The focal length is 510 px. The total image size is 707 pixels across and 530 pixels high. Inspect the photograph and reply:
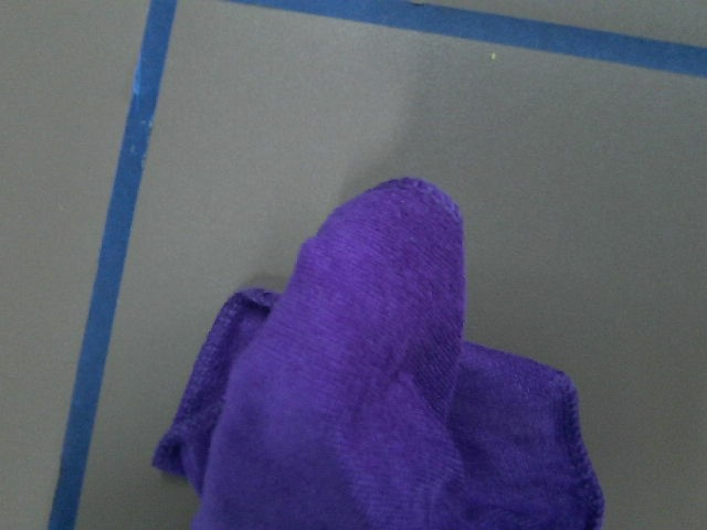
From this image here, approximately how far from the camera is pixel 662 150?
0.177 m

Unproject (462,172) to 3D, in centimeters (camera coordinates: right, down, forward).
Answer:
(3.8, -3.2, 18.1)

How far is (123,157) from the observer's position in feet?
0.616

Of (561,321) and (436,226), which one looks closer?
(436,226)

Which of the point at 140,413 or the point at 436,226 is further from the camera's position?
the point at 140,413

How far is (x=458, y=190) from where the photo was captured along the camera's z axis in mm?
181

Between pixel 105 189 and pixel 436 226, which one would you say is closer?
pixel 436 226

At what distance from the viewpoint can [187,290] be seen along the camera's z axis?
186 millimetres

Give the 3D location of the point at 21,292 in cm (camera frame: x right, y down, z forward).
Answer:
(-12.4, 1.1, 19.0)

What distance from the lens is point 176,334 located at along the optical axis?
0.186 meters

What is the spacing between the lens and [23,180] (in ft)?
0.623

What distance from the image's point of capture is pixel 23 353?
0.189 m

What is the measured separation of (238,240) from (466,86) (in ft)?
0.323

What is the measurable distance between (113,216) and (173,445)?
86 millimetres

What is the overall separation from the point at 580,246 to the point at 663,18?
0.085m

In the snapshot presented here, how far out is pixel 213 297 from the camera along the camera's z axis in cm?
18.5

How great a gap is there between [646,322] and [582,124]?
0.073m

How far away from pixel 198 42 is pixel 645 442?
21.3 cm

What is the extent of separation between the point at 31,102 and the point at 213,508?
0.524 feet

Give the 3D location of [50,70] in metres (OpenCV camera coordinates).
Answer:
(-0.114, -0.072, 0.190)

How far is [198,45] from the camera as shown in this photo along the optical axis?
0.613ft
